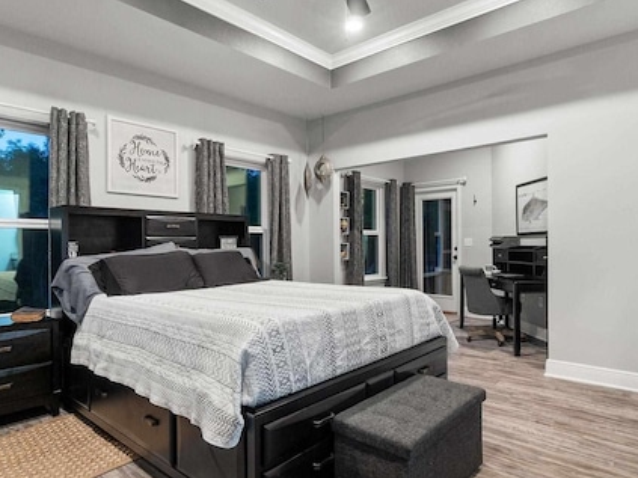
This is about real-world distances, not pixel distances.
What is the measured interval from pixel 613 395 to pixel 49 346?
3944mm

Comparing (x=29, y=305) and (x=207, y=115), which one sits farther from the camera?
(x=207, y=115)

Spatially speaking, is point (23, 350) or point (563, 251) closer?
point (23, 350)

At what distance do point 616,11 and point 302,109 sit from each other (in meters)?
3.11

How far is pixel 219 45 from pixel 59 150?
4.76ft

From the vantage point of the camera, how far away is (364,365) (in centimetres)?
219

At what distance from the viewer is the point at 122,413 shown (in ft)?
7.73

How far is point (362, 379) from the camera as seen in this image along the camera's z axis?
2135mm

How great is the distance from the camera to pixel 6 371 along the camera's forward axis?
2702 mm

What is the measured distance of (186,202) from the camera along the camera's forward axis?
428cm

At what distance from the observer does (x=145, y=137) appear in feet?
13.0

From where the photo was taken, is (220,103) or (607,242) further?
(220,103)

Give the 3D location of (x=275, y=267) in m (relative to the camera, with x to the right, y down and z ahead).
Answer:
(-0.48, 0.32, 4.86)

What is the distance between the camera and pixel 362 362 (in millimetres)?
2171

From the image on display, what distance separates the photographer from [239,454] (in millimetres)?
1679

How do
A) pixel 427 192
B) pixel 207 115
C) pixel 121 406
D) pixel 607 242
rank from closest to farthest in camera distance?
pixel 121 406, pixel 607 242, pixel 207 115, pixel 427 192

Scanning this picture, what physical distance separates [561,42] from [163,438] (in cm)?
389

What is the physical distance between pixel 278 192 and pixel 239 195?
0.45 meters

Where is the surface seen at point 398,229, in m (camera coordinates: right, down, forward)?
(1.29, -0.14, 7.01)

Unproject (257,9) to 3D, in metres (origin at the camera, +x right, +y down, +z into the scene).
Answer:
(-0.48, -1.80, 3.48)

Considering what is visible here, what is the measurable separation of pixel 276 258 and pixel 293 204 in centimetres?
80

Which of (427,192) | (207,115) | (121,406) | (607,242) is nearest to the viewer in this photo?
(121,406)

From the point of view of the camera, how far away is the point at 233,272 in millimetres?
3561
